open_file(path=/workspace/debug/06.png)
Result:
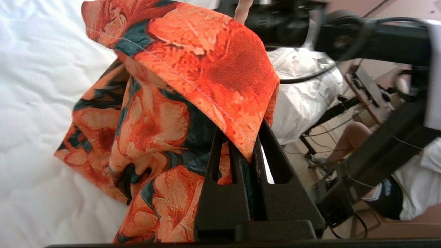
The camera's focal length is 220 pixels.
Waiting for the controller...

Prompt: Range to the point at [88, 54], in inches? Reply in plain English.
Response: Somewhere near 19.7 inches.

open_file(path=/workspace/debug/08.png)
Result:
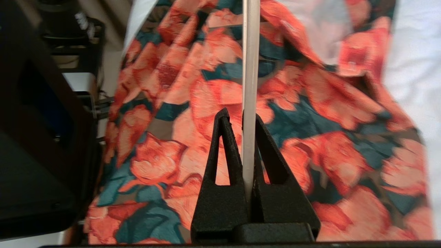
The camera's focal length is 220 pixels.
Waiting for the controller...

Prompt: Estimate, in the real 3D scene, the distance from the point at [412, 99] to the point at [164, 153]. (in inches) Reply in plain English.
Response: I'd say 12.5 inches.

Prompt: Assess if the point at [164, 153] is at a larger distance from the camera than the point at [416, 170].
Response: Yes

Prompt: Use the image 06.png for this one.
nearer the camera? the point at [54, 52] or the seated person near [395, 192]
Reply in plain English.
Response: It looks like the point at [54, 52] is nearer.

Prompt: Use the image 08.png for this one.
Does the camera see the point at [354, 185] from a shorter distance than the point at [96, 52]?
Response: Yes

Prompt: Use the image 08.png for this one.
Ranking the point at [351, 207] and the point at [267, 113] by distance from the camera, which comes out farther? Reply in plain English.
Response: It's the point at [267, 113].

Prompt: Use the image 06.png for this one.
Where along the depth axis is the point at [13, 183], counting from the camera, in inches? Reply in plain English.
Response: It's roughly 12.9 inches from the lens.

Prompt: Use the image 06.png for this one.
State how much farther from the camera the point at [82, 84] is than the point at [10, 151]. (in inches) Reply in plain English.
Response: Around 4.8 inches deeper.

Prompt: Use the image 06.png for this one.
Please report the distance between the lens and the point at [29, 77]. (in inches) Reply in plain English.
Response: About 15.9 inches.

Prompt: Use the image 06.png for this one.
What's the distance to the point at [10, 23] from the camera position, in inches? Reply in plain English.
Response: It's roughly 16.9 inches from the lens.

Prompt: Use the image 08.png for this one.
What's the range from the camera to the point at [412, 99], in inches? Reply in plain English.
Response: It's roughly 10.3 inches from the lens.

